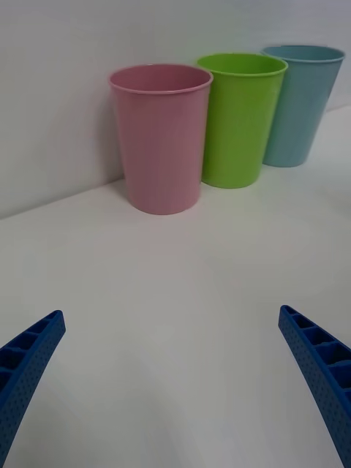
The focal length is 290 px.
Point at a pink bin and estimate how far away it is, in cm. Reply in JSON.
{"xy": [161, 124], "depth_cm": 43.1}
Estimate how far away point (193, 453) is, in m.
0.265
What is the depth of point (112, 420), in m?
0.287
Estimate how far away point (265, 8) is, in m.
0.573
